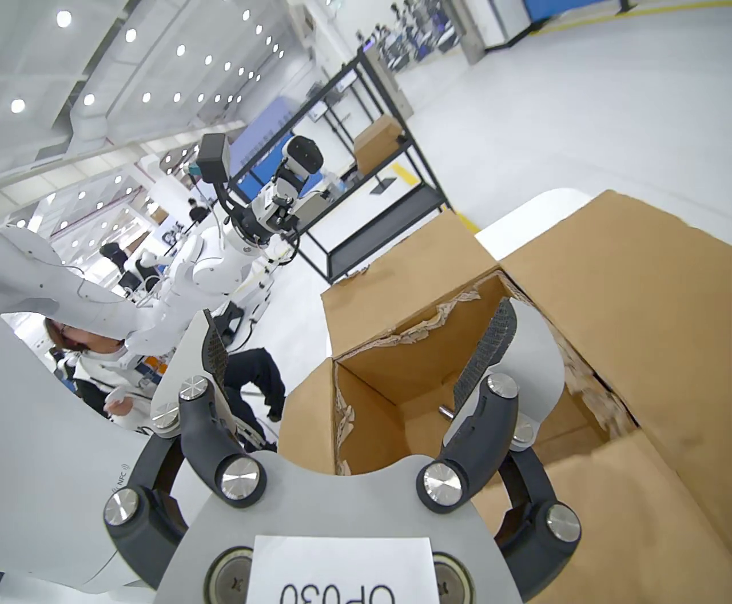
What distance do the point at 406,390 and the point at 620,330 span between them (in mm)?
286

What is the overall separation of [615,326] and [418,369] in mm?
236

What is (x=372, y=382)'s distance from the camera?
0.393 m

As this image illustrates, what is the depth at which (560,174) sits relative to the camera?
134.4 cm

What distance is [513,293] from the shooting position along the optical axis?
10.62 inches

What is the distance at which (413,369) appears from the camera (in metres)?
0.377

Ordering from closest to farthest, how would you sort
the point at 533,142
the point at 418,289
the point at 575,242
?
the point at 575,242 → the point at 418,289 → the point at 533,142

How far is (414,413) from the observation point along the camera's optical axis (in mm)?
407

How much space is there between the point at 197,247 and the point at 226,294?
0.298 ft

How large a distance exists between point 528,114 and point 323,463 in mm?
2551

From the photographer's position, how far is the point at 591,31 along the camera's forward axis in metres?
1.995

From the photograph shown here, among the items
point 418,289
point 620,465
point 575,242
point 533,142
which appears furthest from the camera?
point 533,142

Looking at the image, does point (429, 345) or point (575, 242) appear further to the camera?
point (429, 345)

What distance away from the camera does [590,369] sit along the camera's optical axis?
176 millimetres

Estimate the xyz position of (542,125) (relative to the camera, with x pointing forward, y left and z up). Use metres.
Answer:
(1.685, -1.263, 1.087)

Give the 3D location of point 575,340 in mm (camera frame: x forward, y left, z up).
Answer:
(189, -164, -37)

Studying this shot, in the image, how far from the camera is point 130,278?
219.2 cm

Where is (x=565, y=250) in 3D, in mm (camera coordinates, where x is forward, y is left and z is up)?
(231, -191, 35)

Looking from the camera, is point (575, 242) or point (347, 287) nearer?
point (575, 242)

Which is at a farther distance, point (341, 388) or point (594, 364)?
point (341, 388)

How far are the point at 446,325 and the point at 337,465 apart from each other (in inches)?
7.52

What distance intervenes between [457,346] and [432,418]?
0.122 metres

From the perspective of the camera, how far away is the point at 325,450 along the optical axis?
28.3 centimetres
